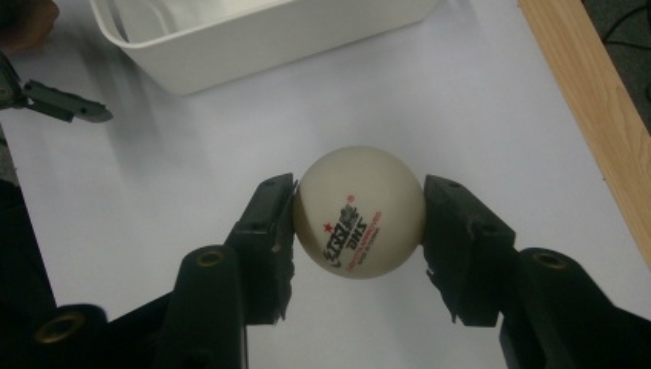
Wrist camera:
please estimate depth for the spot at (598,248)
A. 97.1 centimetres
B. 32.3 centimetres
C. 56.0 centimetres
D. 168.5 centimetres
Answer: B
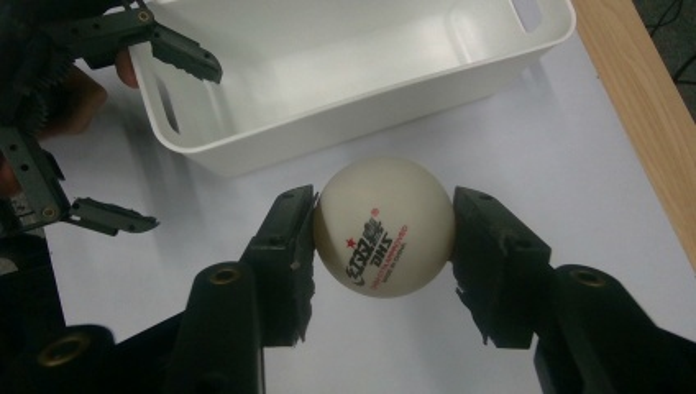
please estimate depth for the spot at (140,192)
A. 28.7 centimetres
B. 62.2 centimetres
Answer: A
